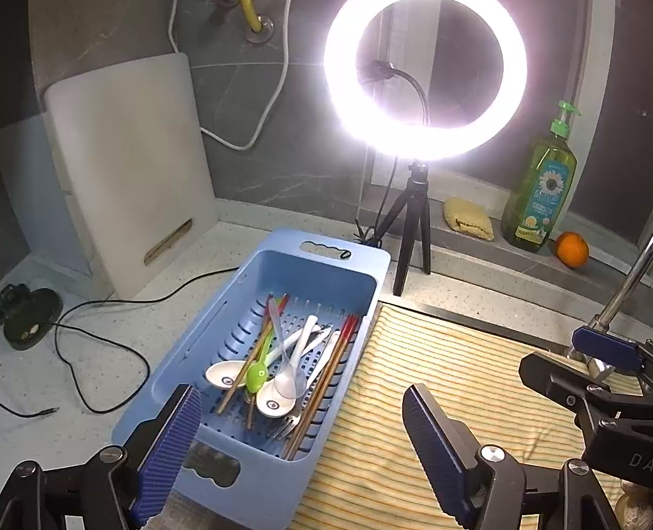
Operator: Find which of the fork near <282, 429> and the spot at <399, 328> lies farther from the camera.
Robot: the spot at <399, 328>
Operator: Compared with the green spoon near <258, 375>, is the cutting board near <128, 162> closer to the camera?
Robot: no
Operator: What's the camera's distance to the yellow striped cloth near <441, 374>?
Robot: roughly 14 inches
Operator: Is the blue slotted basket near <340, 273> further away from the camera than the spot at <544, 281>?
Robot: no
Operator: How far does the blue slotted basket near <340, 273> sit from the spot at <544, 281>?
Robot: roughly 16 inches
Operator: Range to the tripod near <411, 218>?
Robot: roughly 19 inches
Operator: whats closer to the camera the spot at <398, 526> or the spot at <438, 47>
Robot: the spot at <398, 526>
